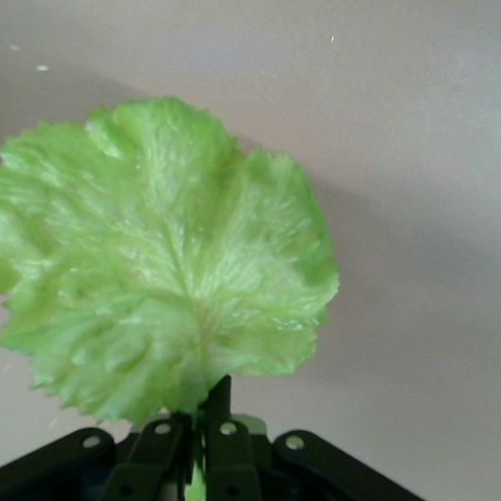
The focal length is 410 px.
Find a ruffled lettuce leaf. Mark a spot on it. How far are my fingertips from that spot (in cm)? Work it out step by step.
Where the fingertips would meet: pixel (207, 399), depth ≈ 16.4 cm
Ruffled lettuce leaf: pixel (153, 256), depth ≈ 14.8 cm
Forward = object depth - fingertip depth = 14.8 - 16.4 = -1.6 cm
Right of the fingertips ≈ -1.9 cm
Down from the fingertips ≈ -5.8 cm
Total distance = √(forward² + right² + down²) = √((-1.6)² + (-1.9)² + (-5.8)²) = 6.3 cm
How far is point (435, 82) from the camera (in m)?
0.228
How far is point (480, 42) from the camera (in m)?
0.218
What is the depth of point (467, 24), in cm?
21.5
